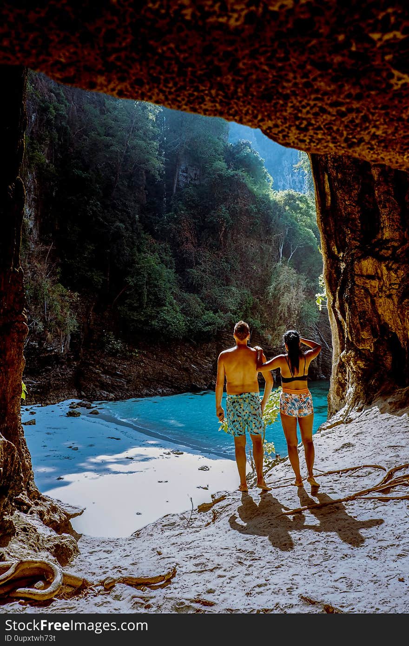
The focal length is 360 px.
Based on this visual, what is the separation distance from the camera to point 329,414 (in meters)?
7.37

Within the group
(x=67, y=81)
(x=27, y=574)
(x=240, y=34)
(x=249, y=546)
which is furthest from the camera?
(x=249, y=546)

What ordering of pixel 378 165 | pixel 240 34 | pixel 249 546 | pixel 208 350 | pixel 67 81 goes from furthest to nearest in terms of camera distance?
pixel 208 350 > pixel 378 165 > pixel 249 546 > pixel 67 81 > pixel 240 34

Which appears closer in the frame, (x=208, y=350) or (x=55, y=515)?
(x=55, y=515)

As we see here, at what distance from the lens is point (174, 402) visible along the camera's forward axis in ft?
47.0

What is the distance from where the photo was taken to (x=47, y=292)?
41.8 ft

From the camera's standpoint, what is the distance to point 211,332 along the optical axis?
18.0m

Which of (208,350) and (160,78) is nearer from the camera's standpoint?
(160,78)

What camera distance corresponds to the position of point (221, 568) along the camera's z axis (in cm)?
245

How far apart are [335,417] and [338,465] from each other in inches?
95.7

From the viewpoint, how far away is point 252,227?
893 inches

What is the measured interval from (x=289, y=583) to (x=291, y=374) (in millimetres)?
1840

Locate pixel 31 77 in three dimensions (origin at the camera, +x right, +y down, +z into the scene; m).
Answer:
(-7.05, -10.03, 14.66)

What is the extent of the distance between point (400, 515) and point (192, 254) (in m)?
19.0

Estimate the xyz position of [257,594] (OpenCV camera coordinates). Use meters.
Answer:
(0.31, 1.56, 2.07)

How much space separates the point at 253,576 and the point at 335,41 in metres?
2.70

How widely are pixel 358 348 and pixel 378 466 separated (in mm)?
2724

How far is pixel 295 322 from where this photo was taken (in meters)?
20.7

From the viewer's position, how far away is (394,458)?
3.77 metres

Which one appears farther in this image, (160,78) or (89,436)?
(89,436)

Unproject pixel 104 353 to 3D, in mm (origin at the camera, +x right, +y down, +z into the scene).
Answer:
(-4226, 1291, 15219)

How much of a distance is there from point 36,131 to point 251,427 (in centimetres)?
1642

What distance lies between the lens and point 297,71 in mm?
1078
